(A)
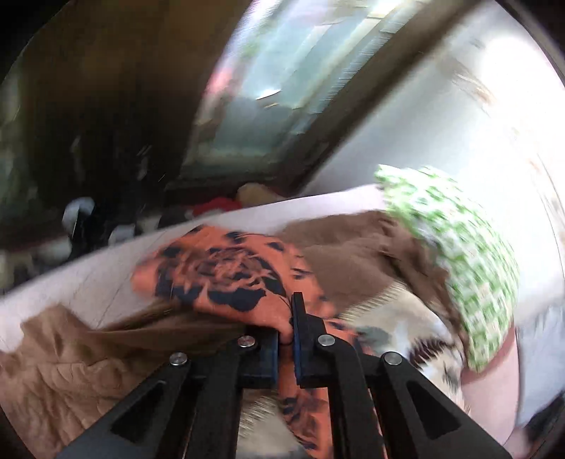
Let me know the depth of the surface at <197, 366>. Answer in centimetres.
6.3 cm
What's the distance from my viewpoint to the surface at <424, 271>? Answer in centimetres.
31.1 cm
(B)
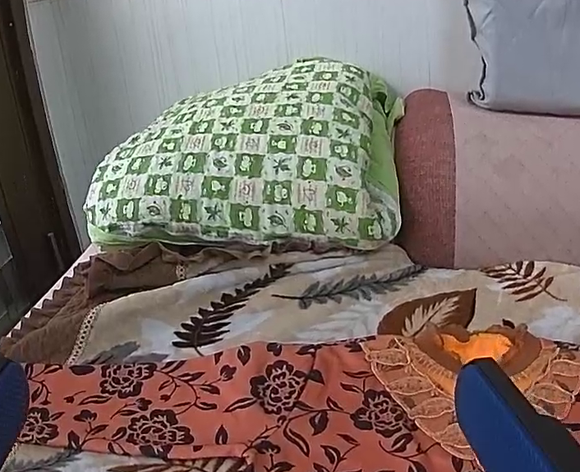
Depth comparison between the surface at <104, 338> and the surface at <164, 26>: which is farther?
the surface at <164, 26>
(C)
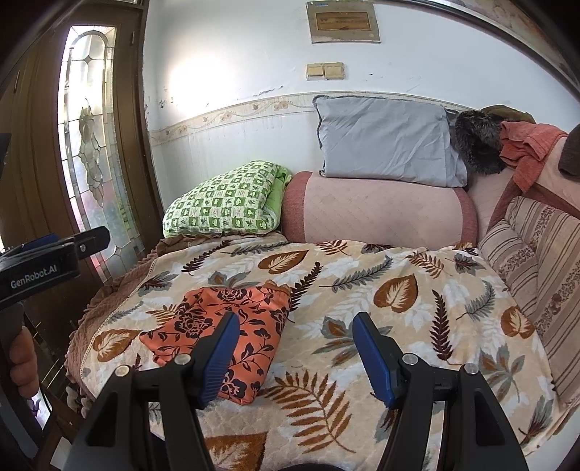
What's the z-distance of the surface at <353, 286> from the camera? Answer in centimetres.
57.9 cm
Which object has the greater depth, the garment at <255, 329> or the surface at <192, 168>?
the surface at <192, 168>
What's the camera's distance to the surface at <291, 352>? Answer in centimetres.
40.6 cm
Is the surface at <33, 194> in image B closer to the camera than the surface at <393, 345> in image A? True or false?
false
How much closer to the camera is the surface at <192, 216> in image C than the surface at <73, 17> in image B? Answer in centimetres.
28.3 cm
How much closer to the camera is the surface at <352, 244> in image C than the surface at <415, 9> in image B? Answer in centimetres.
15.6 cm
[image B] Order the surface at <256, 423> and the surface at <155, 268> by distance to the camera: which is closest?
the surface at <256, 423>
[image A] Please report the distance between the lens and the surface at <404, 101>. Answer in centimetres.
61.2 cm
